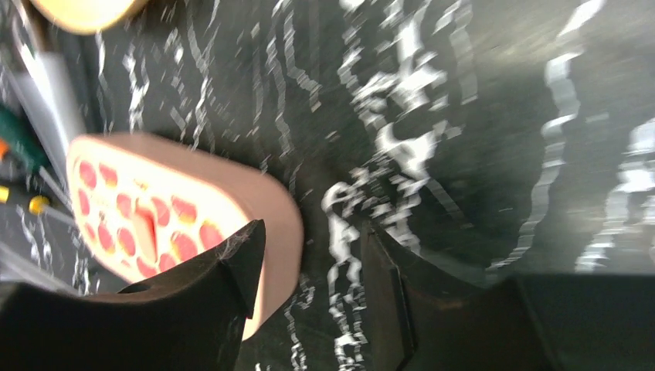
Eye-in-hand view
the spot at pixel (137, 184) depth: 0.203 metres
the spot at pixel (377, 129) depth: 0.175 metres
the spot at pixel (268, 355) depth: 0.267 metres
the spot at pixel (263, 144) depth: 0.214 metres
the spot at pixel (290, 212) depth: 0.200 metres
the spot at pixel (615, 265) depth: 0.141 metres
